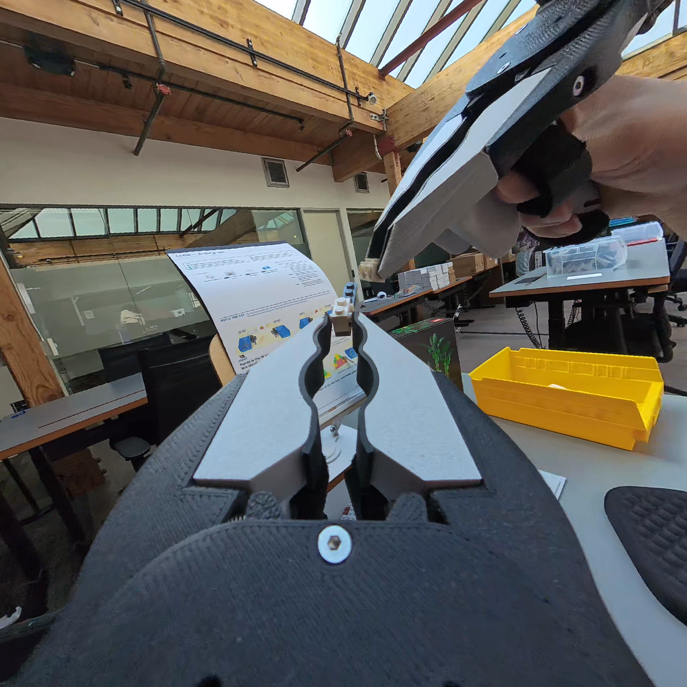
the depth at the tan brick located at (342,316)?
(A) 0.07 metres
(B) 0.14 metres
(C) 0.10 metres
B
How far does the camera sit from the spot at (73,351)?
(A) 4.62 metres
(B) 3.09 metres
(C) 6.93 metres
B
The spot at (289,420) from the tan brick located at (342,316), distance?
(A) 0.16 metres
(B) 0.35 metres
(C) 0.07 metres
C
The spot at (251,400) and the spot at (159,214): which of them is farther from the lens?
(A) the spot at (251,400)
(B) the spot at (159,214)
B
